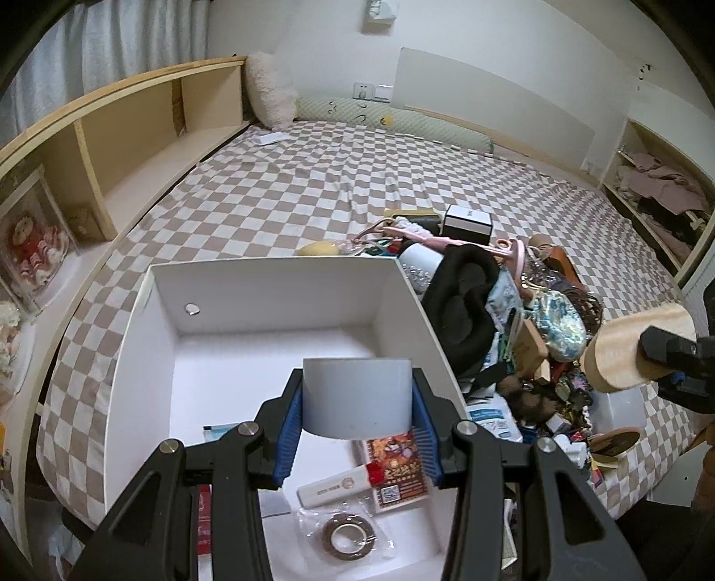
Prompt: Which sits further from the lens, pixel (x=190, y=340) or pixel (x=320, y=459)?
Response: Pixel (x=190, y=340).

Prompt: Does pixel (x=347, y=75) appear deeper in the image than pixel (x=532, y=407)? (Y/N)
Response: Y.

Prompt: Depth reading at pixel (x=352, y=143)?
Response: 81.0 centimetres.

Prompt: how far between pixel (x=347, y=75) and pixel (x=532, y=407)
Response: 128.8 centimetres.

Prompt: Checking: how far is pixel (x=447, y=353) from pixel (x=320, y=459)?
Response: 16.4 centimetres.

Prompt: How far is pixel (x=536, y=432) from me, looking through this camera?
Response: 22.1 centimetres.

Prompt: I'd like the distance from the camera to pixel (x=447, y=353).
Response: 25.8 centimetres.

